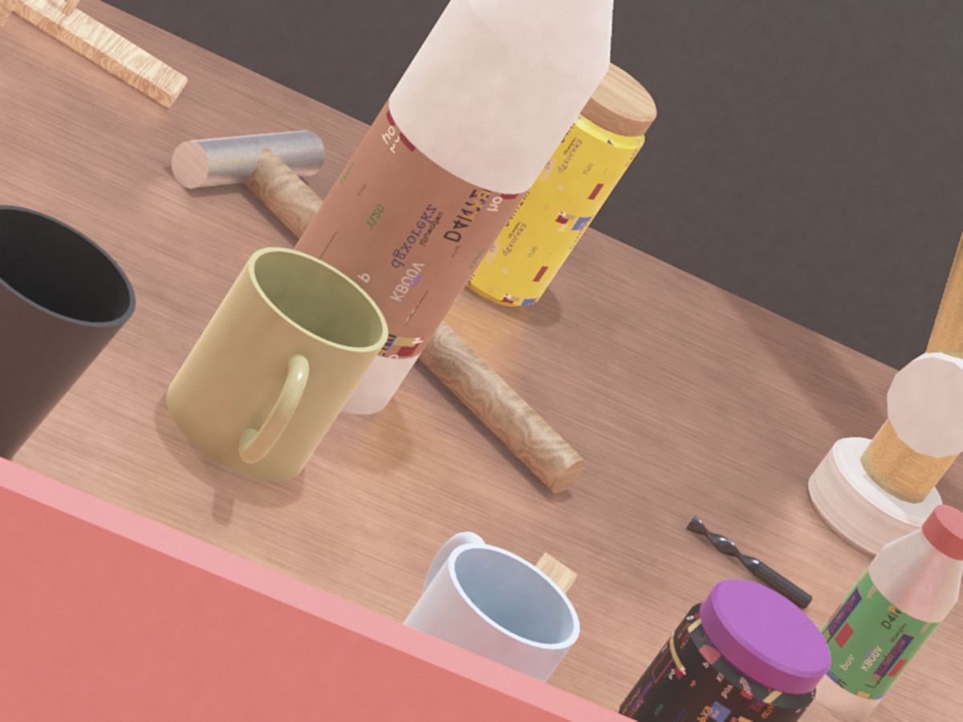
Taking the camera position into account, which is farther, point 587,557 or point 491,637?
point 587,557

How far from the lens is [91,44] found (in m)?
2.233

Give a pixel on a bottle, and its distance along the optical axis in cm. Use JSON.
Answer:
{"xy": [891, 614], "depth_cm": 206.5}

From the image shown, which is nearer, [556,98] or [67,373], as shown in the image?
[67,373]

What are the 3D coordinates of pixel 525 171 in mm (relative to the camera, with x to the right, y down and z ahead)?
(23, -99, 2005)

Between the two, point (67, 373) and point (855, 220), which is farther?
point (855, 220)

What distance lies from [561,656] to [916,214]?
0.984 metres

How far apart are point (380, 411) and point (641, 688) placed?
269 mm

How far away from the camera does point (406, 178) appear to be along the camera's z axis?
6.568 ft

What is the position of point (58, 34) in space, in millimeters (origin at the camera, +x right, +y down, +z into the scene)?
(-244, -189, 2234)

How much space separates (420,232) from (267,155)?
0.725 feet

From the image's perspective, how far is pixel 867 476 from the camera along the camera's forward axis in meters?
2.266

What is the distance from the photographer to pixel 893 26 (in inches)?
105.06

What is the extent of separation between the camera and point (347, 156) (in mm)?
2321

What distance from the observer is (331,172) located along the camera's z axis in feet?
7.522

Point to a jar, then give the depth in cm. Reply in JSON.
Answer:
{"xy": [733, 662], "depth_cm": 186.0}

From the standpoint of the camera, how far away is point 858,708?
6.876 ft

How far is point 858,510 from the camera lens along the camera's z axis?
88.81 inches

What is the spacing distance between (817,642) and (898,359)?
37.28 inches
